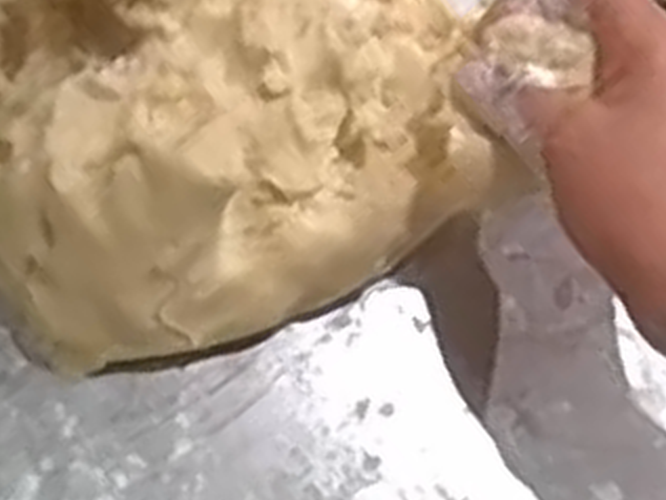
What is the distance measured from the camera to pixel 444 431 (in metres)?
0.56

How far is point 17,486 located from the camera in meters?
0.54

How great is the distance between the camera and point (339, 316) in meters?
0.57

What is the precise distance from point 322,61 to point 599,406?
0.17m

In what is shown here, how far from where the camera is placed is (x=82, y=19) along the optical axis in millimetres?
547

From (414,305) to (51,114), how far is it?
0.529 feet

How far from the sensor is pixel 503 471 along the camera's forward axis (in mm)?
553

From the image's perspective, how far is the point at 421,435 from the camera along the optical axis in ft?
1.83

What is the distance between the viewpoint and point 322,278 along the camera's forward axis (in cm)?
53.9

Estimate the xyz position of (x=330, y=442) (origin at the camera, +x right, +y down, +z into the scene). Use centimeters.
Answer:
(-0.1, 7.3, 55.4)

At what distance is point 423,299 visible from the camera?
57.4 cm

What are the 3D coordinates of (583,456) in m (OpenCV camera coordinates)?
(0.094, 0.078, 0.558)

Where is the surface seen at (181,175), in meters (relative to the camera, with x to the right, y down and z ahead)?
(-0.051, -0.025, 0.484)

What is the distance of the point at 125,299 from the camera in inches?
20.09

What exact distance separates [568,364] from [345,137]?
0.13 m
